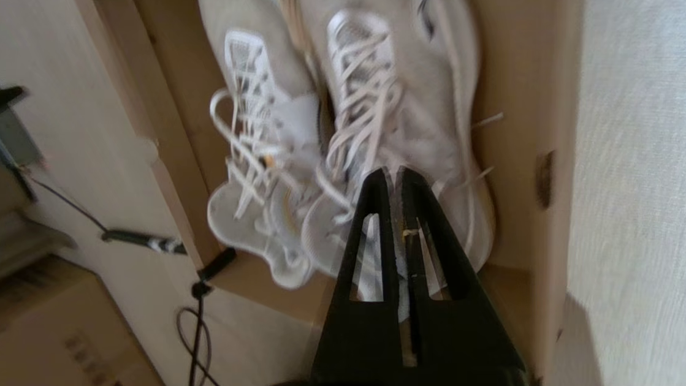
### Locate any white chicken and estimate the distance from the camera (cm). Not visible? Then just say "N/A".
N/A

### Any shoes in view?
yes

